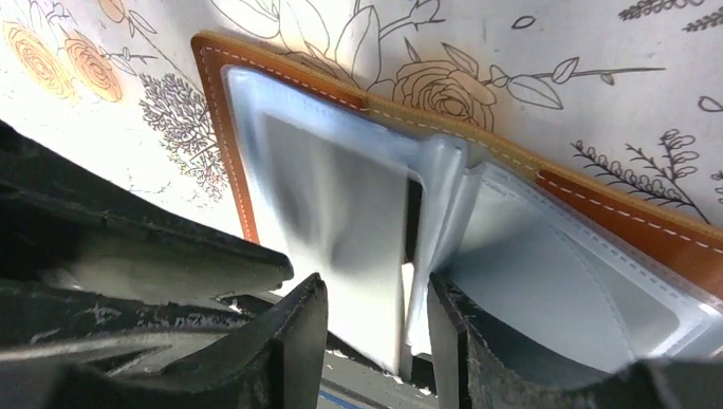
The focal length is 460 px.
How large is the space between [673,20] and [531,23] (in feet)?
0.077

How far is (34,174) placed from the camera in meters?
0.113

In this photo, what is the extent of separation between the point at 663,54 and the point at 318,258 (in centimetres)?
12.0

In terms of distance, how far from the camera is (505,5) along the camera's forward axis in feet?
0.286

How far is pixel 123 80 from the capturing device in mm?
177

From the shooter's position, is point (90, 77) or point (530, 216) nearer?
point (530, 216)

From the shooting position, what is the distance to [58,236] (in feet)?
0.389

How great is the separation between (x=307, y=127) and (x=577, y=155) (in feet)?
0.232

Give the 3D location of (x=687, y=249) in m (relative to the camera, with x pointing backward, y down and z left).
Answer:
(-0.094, 0.010, -0.070)

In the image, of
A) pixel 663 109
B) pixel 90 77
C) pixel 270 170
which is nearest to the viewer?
pixel 663 109

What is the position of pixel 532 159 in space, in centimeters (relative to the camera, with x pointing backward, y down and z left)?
(-10.3, -1.0, -3.9)

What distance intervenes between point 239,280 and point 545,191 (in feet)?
0.310

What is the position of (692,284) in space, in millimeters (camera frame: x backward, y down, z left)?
(-98, 18, -74)

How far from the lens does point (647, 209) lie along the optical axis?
95 mm

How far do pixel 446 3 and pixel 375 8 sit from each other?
0.056 feet

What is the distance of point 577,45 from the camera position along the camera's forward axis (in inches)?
3.32

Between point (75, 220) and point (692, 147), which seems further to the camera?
point (75, 220)

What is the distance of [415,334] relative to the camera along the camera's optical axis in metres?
0.169

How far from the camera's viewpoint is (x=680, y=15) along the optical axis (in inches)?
2.88

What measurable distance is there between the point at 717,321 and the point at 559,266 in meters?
0.035

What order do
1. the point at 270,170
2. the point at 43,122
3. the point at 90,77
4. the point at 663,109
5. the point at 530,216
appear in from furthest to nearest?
the point at 43,122 → the point at 90,77 → the point at 270,170 → the point at 530,216 → the point at 663,109

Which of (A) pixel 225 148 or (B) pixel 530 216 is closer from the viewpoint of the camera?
(B) pixel 530 216

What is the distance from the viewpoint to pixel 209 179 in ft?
0.626
